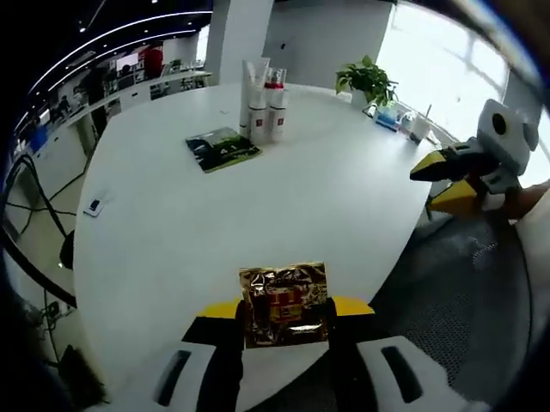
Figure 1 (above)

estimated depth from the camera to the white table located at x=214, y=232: 19.7 centimeters.
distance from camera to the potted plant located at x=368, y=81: 75.5 centimeters.
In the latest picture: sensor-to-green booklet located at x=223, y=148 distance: 31.8 centimeters.
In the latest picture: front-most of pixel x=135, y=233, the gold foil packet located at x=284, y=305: The gold foil packet located at x=284, y=305.
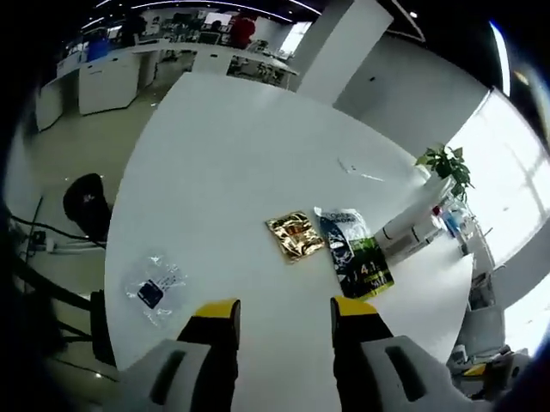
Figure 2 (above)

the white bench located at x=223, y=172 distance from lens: 24.6 centimeters.
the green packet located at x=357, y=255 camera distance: 25.1 centimeters.
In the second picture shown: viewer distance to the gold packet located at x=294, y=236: 23.1 centimeters.
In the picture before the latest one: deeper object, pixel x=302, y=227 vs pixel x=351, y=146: Pixel x=351, y=146.
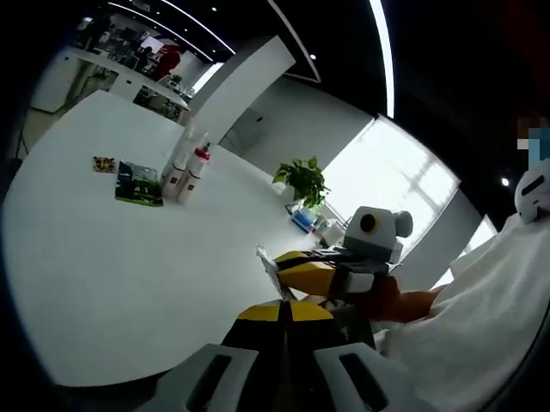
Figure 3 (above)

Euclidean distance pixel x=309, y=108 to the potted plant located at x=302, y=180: 232.7 centimeters.
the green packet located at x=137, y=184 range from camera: 29.3 centimeters.
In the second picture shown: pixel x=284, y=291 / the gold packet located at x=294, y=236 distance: 7.4 centimeters.
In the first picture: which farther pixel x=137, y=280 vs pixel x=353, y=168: Pixel x=353, y=168.
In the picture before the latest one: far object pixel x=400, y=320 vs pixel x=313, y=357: Pixel x=400, y=320.
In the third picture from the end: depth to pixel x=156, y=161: 26.5 centimeters.
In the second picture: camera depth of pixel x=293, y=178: 30.0 centimeters.
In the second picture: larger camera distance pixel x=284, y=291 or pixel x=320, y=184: Pixel x=320, y=184.
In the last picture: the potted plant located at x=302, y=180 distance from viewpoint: 118.0 centimeters.
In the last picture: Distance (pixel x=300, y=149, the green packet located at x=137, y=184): 271.6 centimeters.
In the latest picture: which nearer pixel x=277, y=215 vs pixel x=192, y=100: Pixel x=277, y=215.
